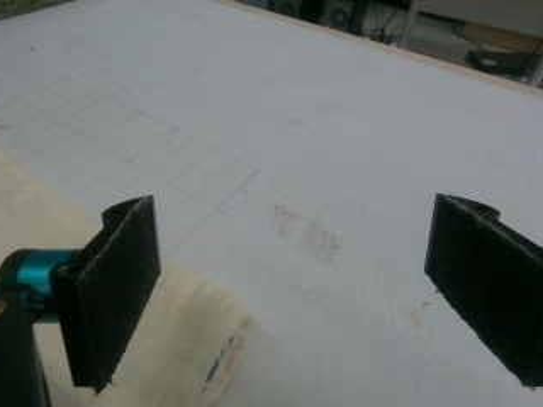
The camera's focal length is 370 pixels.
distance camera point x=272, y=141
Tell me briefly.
28.1 cm, roughly.
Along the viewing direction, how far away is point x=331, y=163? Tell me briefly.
Approximately 26.7 cm.
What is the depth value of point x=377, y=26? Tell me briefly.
219.9 cm, roughly.
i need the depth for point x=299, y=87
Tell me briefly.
Roughly 34.5 cm.
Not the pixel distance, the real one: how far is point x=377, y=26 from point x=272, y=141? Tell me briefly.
Best guess: 225.1 cm.
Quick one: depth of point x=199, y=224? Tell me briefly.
21.6 cm.
